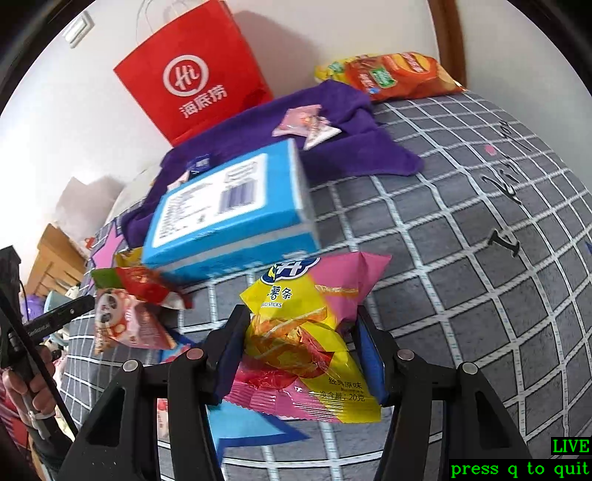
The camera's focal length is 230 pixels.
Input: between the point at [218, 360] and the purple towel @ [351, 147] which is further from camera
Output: the purple towel @ [351, 147]
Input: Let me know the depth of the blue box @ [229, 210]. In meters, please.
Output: 0.154 meters
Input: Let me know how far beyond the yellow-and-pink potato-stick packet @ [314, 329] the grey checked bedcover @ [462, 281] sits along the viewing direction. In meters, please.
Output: 0.040 meters
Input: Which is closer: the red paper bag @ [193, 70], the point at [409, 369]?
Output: the point at [409, 369]
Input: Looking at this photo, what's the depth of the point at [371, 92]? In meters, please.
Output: 0.259 meters
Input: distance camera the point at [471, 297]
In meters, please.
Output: 0.119 meters
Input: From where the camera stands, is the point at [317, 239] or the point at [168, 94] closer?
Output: the point at [317, 239]
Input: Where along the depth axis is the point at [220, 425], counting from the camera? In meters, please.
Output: 0.123 meters
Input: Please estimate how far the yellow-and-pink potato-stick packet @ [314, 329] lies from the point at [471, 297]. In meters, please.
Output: 0.112 meters
